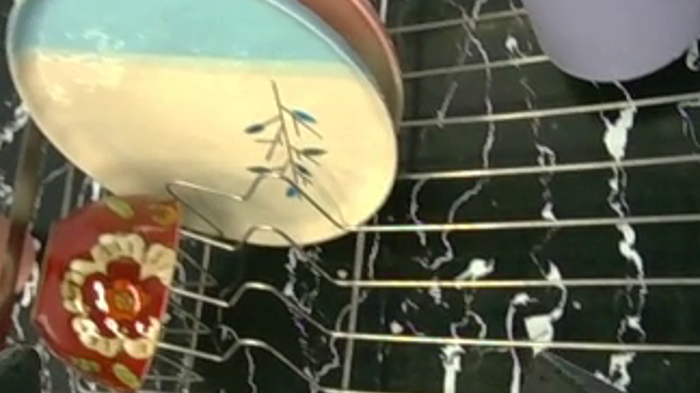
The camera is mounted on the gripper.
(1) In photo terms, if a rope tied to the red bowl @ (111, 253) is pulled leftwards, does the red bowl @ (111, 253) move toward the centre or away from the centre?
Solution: away from the centre
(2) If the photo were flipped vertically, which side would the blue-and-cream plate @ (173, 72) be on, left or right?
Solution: left
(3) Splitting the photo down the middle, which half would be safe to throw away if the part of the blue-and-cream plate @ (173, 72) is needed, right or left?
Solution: right
